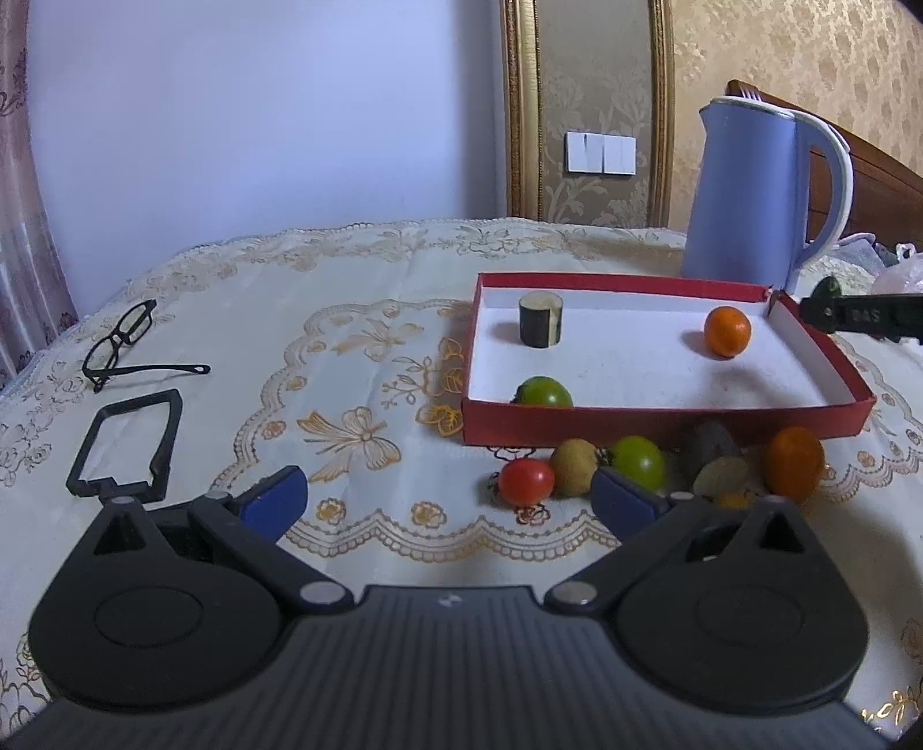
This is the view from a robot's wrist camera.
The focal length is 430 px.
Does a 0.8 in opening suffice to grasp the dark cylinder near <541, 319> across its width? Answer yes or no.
no
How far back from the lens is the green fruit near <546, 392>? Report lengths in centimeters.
approx. 24.3 cm
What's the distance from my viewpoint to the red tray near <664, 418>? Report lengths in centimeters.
approx. 21.9 cm
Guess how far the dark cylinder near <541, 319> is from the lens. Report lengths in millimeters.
approx. 321 mm
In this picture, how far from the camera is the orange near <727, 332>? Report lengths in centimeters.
approx. 29.7 cm
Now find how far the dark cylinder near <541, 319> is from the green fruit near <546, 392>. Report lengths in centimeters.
approx. 9.5 cm
